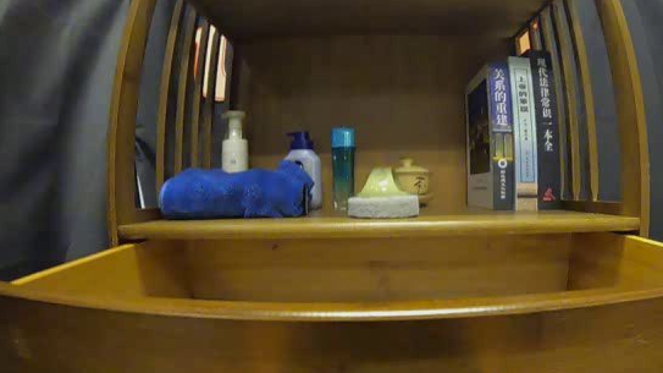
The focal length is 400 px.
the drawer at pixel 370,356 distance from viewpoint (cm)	13.6
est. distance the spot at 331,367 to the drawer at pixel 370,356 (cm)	1.6
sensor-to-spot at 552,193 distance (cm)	52.4
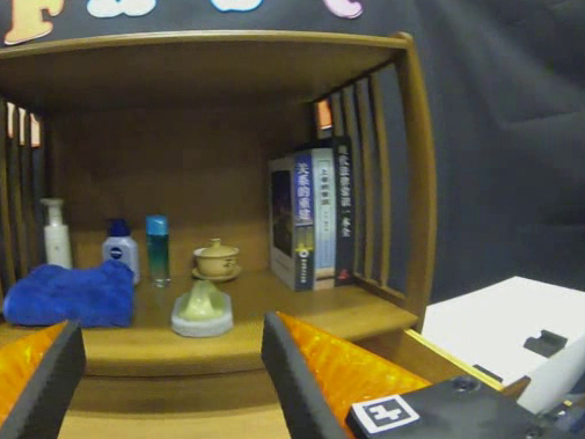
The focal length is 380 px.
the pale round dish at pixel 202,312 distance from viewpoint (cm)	45.2
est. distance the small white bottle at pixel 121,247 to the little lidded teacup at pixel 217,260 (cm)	17.6
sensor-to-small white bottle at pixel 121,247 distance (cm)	62.5
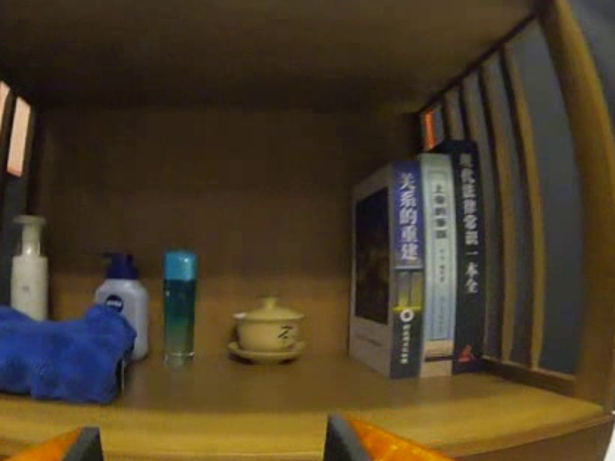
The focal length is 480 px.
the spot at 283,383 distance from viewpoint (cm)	45.3
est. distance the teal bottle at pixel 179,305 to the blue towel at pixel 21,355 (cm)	25.1
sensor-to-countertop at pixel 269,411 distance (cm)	35.6
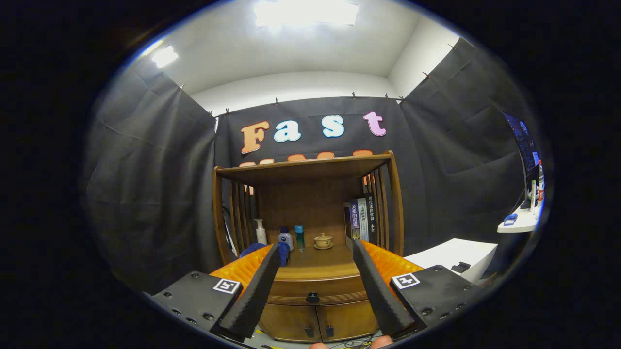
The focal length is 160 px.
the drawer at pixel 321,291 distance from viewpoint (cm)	37.2
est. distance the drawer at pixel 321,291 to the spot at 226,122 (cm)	197.4
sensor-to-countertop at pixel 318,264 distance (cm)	50.4
